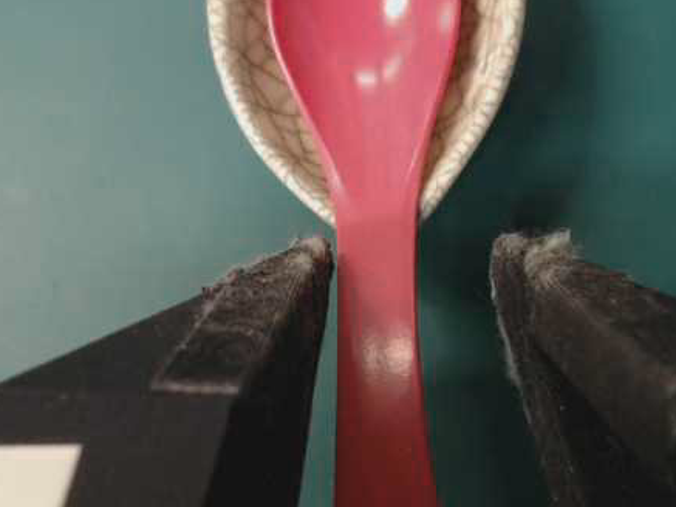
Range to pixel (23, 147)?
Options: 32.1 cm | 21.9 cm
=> 21.9 cm
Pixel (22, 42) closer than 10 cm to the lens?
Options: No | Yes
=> No
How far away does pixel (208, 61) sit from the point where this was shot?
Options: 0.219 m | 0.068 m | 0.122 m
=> 0.219 m
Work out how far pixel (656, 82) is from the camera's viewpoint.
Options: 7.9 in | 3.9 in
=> 7.9 in
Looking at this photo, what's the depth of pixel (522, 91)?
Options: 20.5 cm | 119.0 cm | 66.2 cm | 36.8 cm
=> 20.5 cm
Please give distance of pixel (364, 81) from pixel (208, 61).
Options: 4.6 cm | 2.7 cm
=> 4.6 cm
